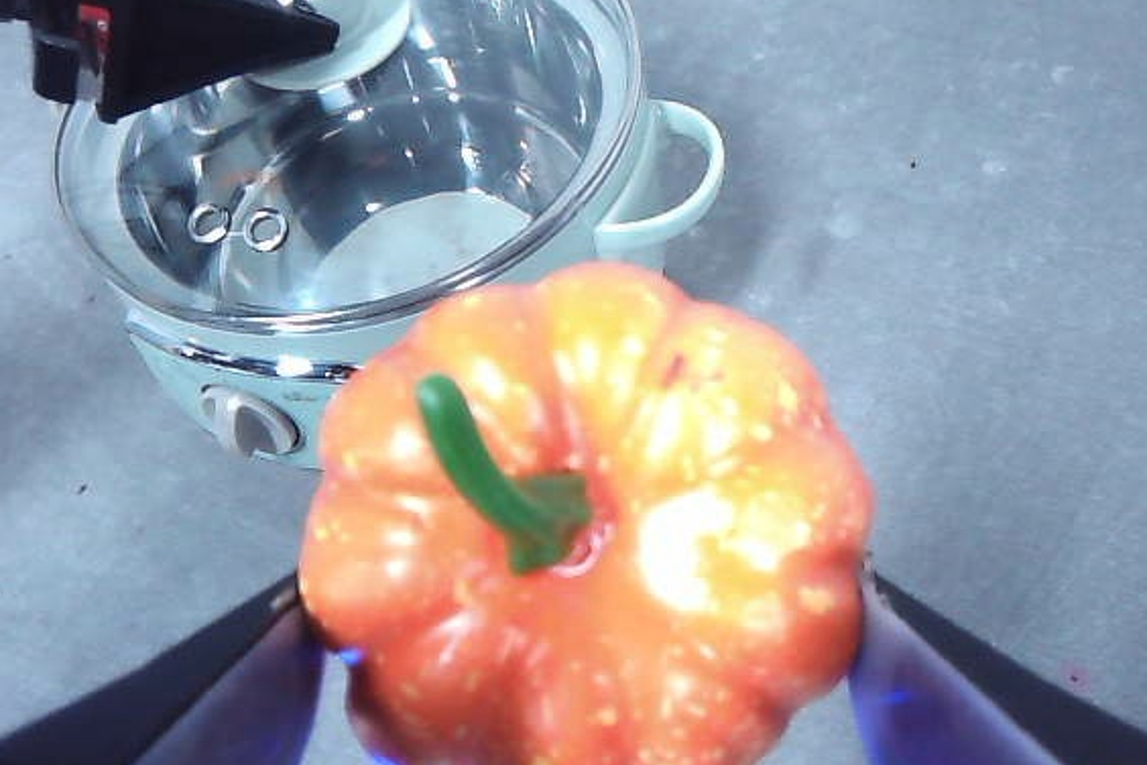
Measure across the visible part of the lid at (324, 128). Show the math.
Real size ~ 23.8 cm
Edges: (64, 128), (631, 128)
Apparent size = 631 - 64 = 567 px
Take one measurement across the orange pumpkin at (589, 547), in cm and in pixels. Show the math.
Real size ~ 6.6 cm
Edges: (310, 611), (867, 484)
Apparent size = sqrt((867 - 310)**2 + (611 - 484)**2) = 571 px
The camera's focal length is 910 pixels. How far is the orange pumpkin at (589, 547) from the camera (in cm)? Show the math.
Distance from the camera = focal length * real size / apparent size = 910 * 6.6 / 571 = 10.5 cm
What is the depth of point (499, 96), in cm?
45.1
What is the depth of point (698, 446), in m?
0.107
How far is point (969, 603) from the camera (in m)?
0.377
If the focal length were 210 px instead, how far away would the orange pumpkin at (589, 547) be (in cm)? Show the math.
Distance from the camera = focal length * real size / apparent size = 210 * 6.6 / 571 = 2.4 cm
